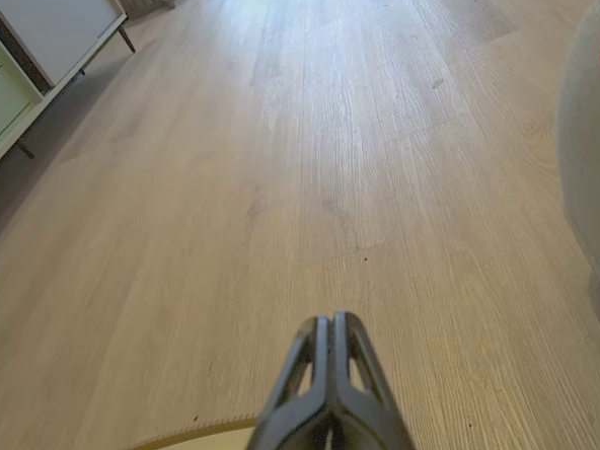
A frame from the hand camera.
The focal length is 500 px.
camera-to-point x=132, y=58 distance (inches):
103.4
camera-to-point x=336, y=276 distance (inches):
31.8
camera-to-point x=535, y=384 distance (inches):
21.1
